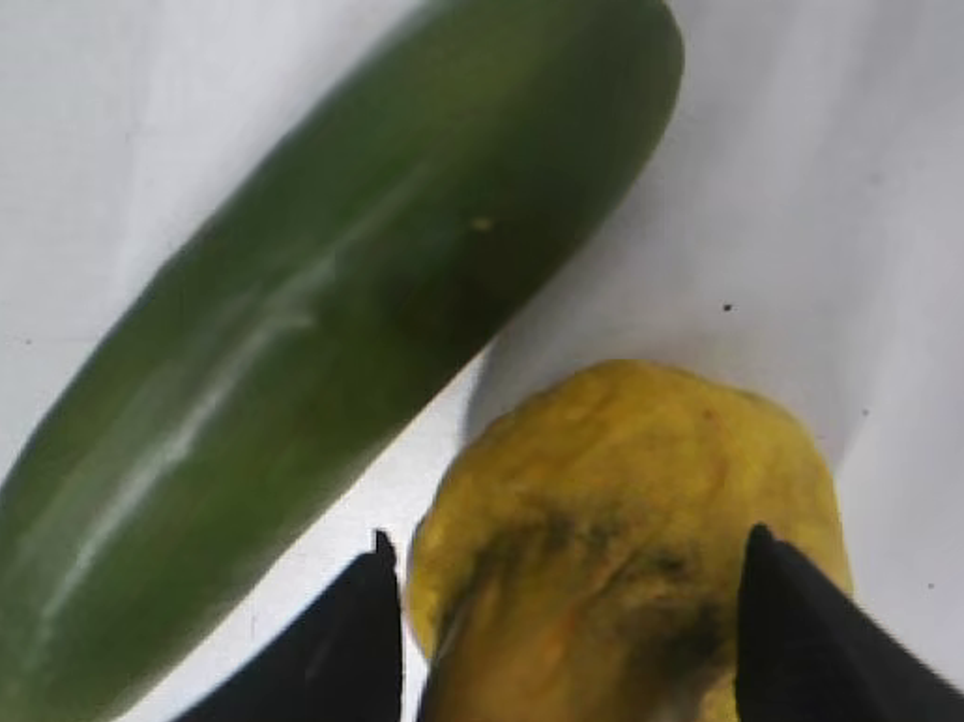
1. Does the cucumber at pixel x=452, y=173 lie on the left-hand or right-hand side of the gripper?
A. left
B. right
A
2. Looking through the wrist camera, do I go up or down to face the cucumber at pixel x=452, y=173 head-on?
A. up
B. down
A
3. Estimate the camera's range to the cucumber at pixel x=452, y=173.
A. 121 mm
B. 78 mm
C. 50 mm
D. 32 mm
A
